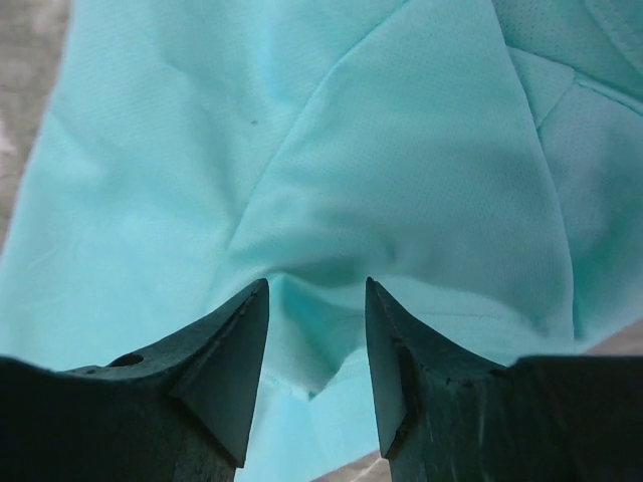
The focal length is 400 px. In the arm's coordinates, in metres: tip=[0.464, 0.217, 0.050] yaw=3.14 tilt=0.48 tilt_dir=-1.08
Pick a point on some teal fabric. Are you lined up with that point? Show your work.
Teal fabric: at (443, 150)
Spot straight below the gripper: (322, 273)
Error right in the image: about 0.041 m
Error up in the image: about 0.052 m
Image right, in the arm's axes = (cos(yaw), sin(yaw)) = (cos(3.14), sin(3.14)) = (-1.000, 0.002)
Image up, in the arm's axes = (-sin(yaw), cos(yaw)) = (-0.002, -1.000)
Move = error right * image right + error up * image up = 0.041 * (-1.000, 0.002) + 0.052 * (-0.002, -1.000) = (-0.041, -0.052) m
New position = tip + move = (0.464, 0.217) + (-0.041, -0.052) = (0.423, 0.165) m
Length of the move = sqrt((-0.041)^2 + (-0.052)^2) = 0.066 m
Lined up (within 0.02 m)? 0.066 >= 0.02, so no
